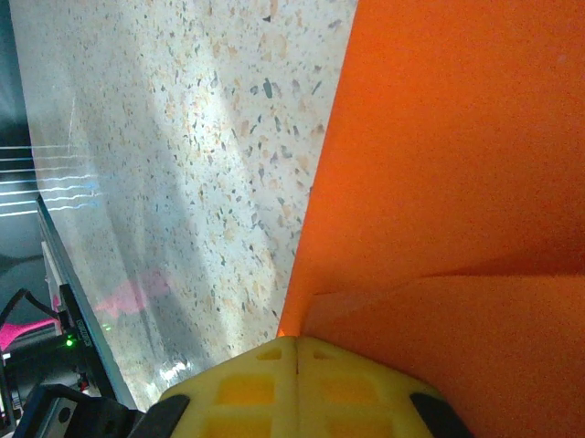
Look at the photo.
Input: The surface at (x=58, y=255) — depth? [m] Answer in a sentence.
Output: Relative to the camera, the surface at (x=58, y=255) sits at a depth of 0.488 m.
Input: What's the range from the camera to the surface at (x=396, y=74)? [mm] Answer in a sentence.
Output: The range from the camera to the surface at (x=396, y=74) is 61 mm.
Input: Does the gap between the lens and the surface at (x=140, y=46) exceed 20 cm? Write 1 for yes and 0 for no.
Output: 0
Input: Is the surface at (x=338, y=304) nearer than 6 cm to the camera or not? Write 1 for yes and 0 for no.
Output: 0
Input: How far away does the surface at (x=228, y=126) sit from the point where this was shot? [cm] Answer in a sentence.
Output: The surface at (x=228, y=126) sits 10.7 cm from the camera.
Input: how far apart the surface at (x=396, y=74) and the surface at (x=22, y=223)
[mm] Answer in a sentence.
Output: The 3D distance between the surface at (x=396, y=74) and the surface at (x=22, y=223) comes to 705 mm.
